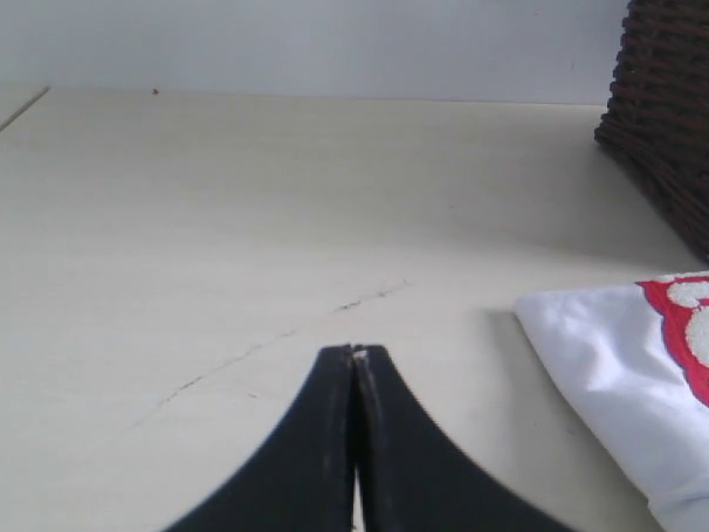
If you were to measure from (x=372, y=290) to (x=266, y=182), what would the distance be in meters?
0.165

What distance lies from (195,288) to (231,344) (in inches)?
2.32

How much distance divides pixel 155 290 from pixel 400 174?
23.6 centimetres

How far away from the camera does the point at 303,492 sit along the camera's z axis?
69 mm

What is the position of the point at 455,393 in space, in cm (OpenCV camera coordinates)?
(5.5, 6.9, 31.7)

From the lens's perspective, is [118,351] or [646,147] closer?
[118,351]

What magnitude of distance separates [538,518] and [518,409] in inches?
10.26

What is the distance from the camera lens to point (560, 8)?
0.578 metres

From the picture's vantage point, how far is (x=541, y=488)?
27.6 cm

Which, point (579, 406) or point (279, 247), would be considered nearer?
point (579, 406)

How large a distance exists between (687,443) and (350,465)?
220 mm

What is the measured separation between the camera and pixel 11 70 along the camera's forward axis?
63.3cm

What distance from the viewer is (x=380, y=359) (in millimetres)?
109

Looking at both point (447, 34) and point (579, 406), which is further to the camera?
point (447, 34)

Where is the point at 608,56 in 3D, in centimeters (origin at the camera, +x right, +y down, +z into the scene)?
(26.9, -22.2, 60.8)

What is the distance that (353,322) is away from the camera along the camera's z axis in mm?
359

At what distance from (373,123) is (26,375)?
1.305 feet

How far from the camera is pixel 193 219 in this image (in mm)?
443

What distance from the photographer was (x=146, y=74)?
0.632 metres

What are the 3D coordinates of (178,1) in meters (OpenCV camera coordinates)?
(-0.181, -0.273, 0.582)

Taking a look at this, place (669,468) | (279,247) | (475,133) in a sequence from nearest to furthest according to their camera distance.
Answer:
(669,468) < (279,247) < (475,133)

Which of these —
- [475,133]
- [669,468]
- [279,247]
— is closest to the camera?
[669,468]

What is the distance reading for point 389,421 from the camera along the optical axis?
0.284ft
